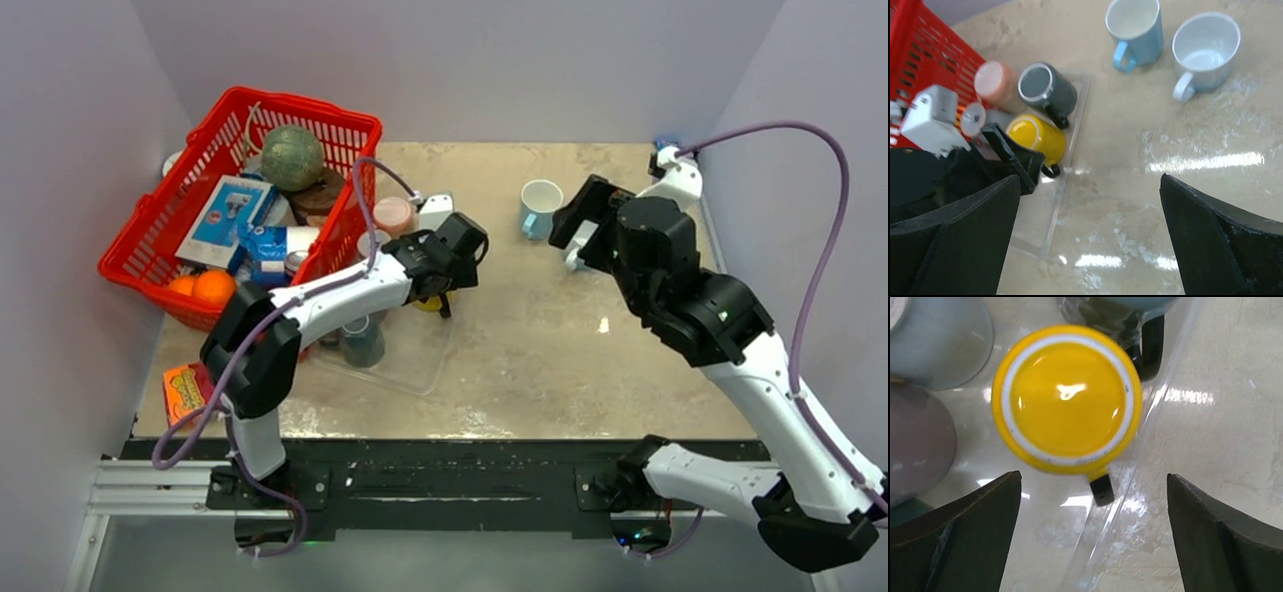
The distance between the lens and the upturned yellow mug @ (1062, 396) is 16cm.
The spot at (1252, 480) appears at a camera distance of 26cm.
Looking through the camera, the spot at (1215, 433) is about 25cm away.
The range offset of the spot at (1113, 443) beyond the spot at (908, 537) is 8cm.
